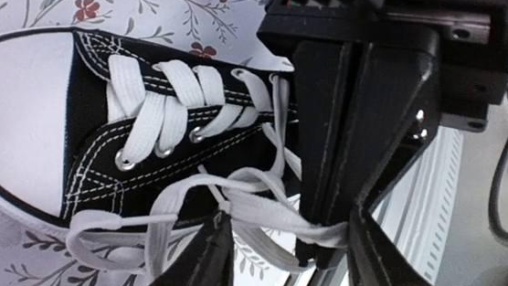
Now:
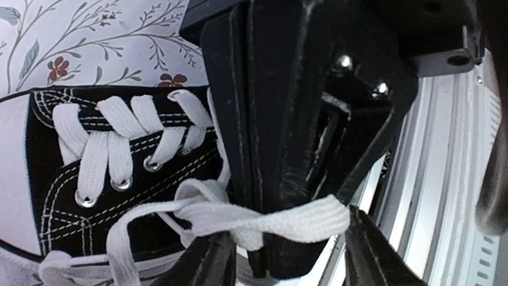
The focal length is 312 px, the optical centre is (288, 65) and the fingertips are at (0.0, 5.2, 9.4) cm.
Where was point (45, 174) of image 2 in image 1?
[85, 129]
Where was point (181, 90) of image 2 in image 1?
[244, 71]
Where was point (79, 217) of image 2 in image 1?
[113, 180]
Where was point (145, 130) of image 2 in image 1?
[205, 102]
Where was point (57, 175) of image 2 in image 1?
[100, 132]
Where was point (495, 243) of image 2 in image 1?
[443, 243]
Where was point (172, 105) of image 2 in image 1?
[237, 84]
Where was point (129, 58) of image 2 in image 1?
[163, 17]
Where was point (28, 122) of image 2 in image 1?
[73, 67]
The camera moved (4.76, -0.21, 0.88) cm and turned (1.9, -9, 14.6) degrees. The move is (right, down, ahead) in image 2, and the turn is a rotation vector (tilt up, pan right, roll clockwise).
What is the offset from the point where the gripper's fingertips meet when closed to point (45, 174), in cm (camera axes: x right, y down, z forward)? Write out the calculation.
Match in image 1: (85, 129)
Lens distortion: too large to triangulate
Depth by eye ≈ 9.1 cm
Right of the camera ≈ -9.5 cm
Down from the camera ≈ 4.3 cm
From the fingertips = (right, down, depth) − fingertips = (-9.5, 4.3, 9.1) − (0.0, 5.2, 9.4) = (-9.5, -0.9, -0.3) cm
Is that point where the fingertips would close? no
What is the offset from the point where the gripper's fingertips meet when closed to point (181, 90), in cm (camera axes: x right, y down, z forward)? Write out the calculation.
Match in image 1: (244, 71)
Lens distortion: small
With the camera's turn undone = (244, 71) rotated by (-1.9, 9, -14.6) degrees = (297, 86)
Parallax in x = 297 − 181 = 116 px
Pixels from centre = 297 − 288 = 9 px
Depth = (focal length × move right − pixels from centre × move ahead) / parallax = (312 × 4.76 − 9 × 0.88) / 116 = (1485.12 − 7.92) / 116 = 1477.2 / 116 = 12.7 cm
Right of the camera ≈ -4.6 cm
Down from the camera ≈ 1.1 cm
From the fingertips = (right, down, depth) − fingertips = (-4.6, 1.1, 12.7) − (0.0, 5.2, 9.4) = (-4.6, -4.1, 3.3) cm
Is that point where the fingertips would close? no
